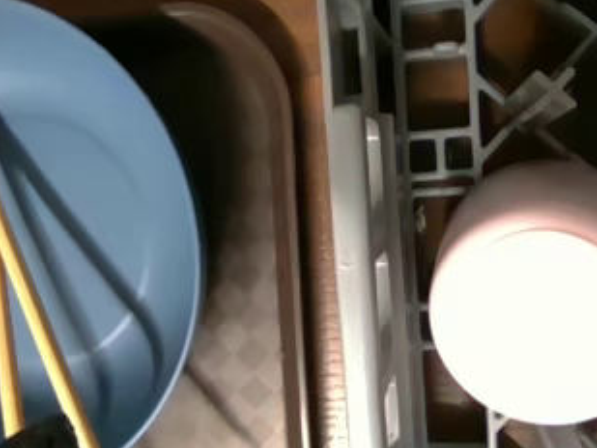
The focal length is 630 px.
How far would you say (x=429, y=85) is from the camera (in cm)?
24.6

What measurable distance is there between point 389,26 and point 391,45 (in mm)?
11

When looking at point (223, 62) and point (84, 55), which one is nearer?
point (84, 55)

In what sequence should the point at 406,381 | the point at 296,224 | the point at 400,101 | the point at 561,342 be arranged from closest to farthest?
the point at 561,342, the point at 406,381, the point at 400,101, the point at 296,224

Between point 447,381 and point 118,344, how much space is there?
0.148m

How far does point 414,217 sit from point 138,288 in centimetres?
12.7

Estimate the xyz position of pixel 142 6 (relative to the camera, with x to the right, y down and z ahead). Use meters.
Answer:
(-0.068, -0.095, 0.280)

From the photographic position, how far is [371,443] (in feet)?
0.549

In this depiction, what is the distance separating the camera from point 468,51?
23.3 cm

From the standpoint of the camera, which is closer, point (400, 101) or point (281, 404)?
point (400, 101)

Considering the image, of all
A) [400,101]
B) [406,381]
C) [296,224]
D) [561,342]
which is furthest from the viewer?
[296,224]

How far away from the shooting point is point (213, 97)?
0.273 metres

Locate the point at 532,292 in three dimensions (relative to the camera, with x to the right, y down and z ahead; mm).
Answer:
(57, 17, 149)

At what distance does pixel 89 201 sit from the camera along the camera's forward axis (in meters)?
0.287

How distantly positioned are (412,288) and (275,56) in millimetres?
113

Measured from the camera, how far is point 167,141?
22.7 cm

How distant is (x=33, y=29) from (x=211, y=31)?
0.069 metres

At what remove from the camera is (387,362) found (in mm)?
179

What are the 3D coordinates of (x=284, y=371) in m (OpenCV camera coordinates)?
(-0.005, 0.065, 0.274)

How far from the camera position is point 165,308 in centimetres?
28.0

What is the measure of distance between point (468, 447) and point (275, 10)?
0.199 metres

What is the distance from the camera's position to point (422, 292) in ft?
0.828
